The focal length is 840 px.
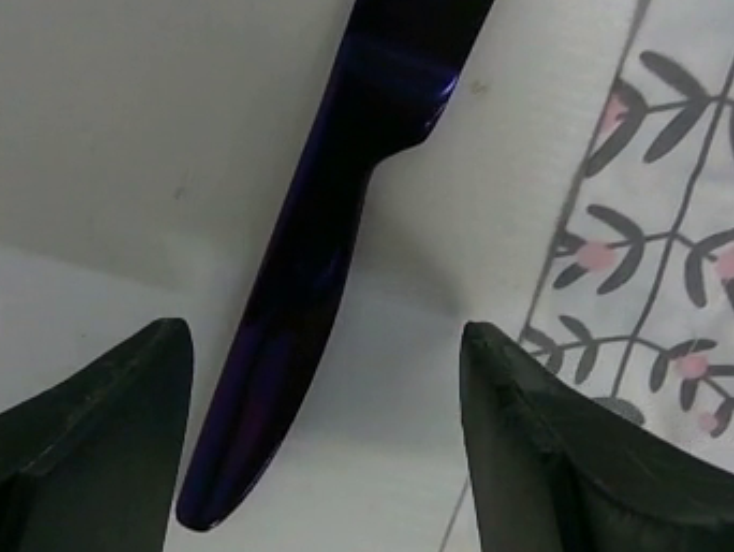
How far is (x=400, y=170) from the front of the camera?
0.472 feet

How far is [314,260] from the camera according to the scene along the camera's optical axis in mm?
152

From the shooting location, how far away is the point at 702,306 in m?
0.150

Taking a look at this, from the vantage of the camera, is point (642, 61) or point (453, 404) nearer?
point (642, 61)

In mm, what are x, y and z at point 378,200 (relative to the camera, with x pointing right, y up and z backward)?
(2, 13, -147)

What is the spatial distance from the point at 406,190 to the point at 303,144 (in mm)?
19

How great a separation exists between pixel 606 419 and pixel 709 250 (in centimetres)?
6.1

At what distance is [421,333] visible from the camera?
6.29 inches

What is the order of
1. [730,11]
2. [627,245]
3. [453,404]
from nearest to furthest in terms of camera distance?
[730,11], [627,245], [453,404]

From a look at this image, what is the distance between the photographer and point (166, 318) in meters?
0.150

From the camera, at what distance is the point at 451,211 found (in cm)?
14.7

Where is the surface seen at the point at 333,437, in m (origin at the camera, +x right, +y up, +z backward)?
(-0.007, -0.033, -0.174)

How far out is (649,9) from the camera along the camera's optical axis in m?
0.126

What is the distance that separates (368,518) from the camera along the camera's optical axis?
184 mm

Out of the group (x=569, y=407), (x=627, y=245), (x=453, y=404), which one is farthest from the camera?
(x=453, y=404)

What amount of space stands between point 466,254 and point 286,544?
0.084 metres

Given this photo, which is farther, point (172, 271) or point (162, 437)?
point (172, 271)

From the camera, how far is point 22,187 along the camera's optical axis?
0.496 feet

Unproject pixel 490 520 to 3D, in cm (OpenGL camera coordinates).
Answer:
(1.7, -3.4, -11.8)

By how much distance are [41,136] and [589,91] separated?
94 millimetres

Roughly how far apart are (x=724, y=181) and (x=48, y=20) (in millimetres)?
115

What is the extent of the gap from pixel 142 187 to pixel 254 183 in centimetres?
2.1

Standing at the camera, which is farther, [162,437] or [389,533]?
[389,533]
